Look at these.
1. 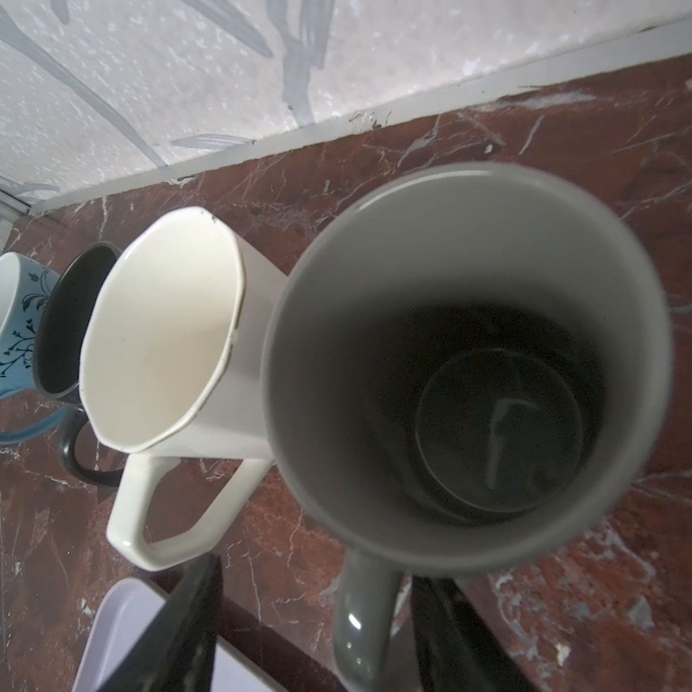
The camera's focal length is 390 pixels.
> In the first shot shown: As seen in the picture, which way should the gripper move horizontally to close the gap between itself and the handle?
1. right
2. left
2. left
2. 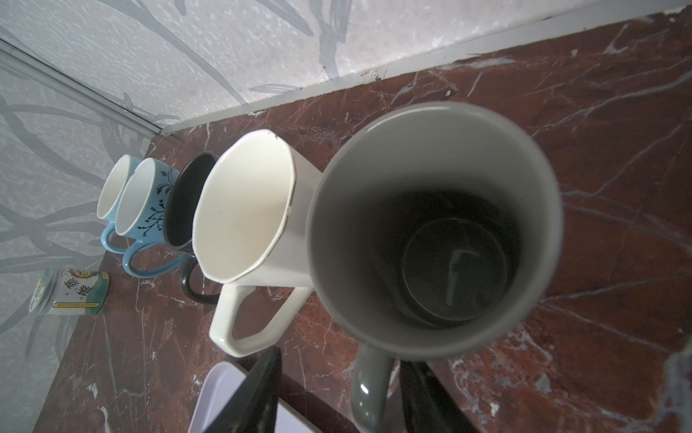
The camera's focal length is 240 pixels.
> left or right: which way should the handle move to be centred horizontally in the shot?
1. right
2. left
1. right
